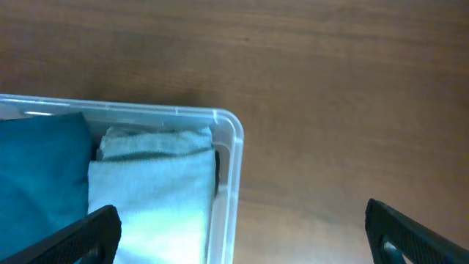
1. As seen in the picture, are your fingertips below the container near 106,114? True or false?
true
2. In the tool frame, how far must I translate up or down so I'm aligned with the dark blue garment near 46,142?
down: 0.047 metres
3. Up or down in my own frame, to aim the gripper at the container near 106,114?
down
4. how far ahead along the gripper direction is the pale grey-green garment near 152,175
0.147 metres
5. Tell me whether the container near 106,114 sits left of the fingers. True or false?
true
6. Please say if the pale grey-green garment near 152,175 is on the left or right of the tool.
left
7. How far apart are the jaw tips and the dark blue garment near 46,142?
0.261 metres
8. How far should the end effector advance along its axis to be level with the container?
0.179 metres
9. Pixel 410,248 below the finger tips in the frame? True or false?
true
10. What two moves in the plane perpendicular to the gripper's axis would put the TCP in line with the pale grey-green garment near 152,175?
left: 0.090 metres, then down: 0.083 metres
